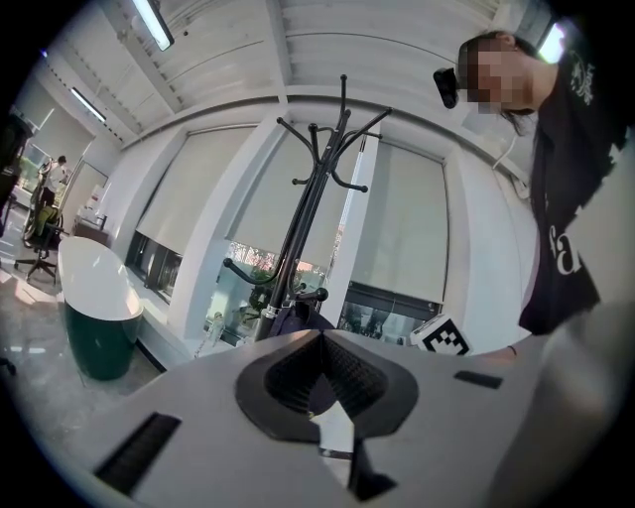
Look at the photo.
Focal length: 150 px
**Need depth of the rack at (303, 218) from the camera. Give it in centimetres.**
About 35.0 centimetres

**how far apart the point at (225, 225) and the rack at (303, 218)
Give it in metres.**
About 0.903 metres

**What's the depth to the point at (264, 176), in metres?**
About 1.111 metres

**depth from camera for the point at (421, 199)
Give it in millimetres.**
About 1065 millimetres

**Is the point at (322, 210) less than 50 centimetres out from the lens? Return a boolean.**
False

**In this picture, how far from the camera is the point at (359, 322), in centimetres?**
About 96.6 centimetres

